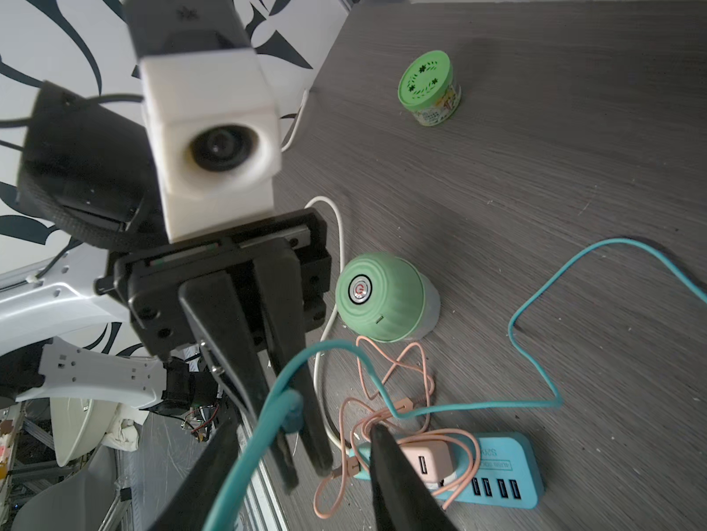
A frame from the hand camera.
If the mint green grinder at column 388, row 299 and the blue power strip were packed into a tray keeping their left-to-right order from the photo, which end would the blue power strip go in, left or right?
Right
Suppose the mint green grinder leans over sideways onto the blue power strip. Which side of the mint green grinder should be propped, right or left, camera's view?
Right
